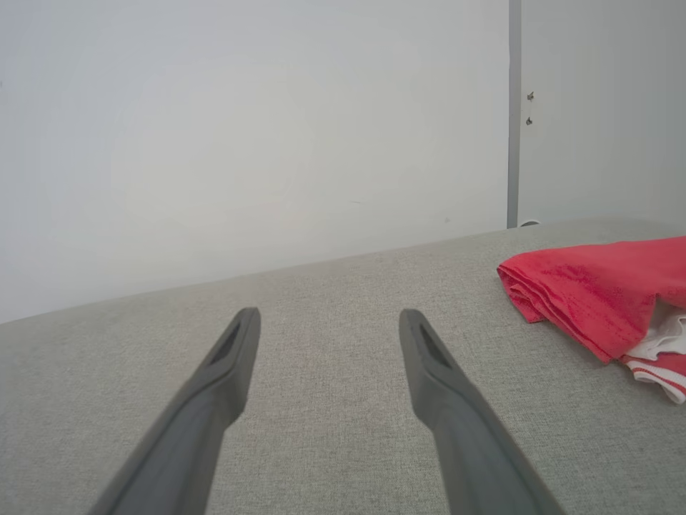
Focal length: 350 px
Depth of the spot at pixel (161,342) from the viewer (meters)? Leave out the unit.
0.367

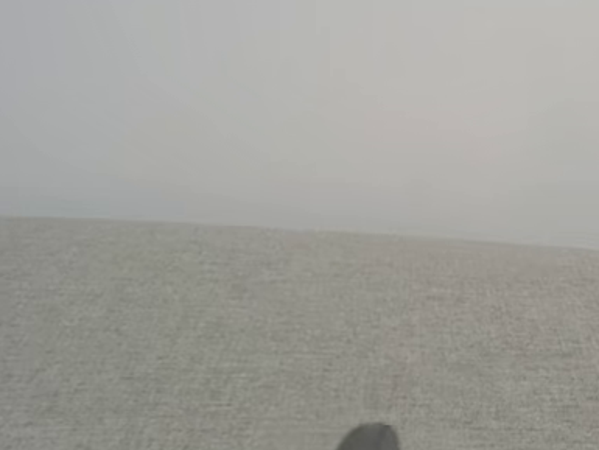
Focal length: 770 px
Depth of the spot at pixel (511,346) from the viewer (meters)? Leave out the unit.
0.279

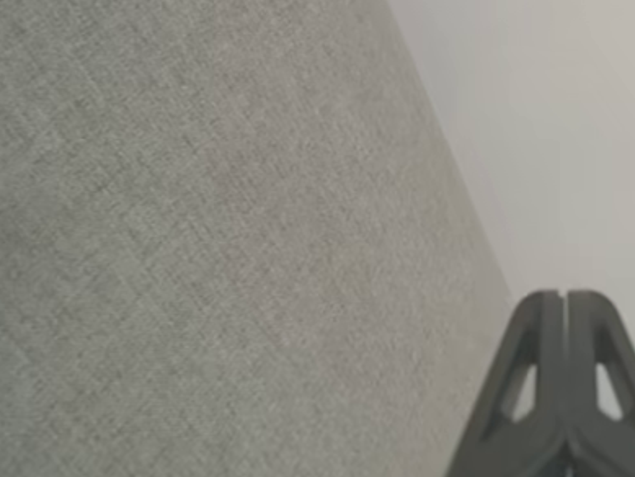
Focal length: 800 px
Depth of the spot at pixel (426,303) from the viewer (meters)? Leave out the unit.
0.354

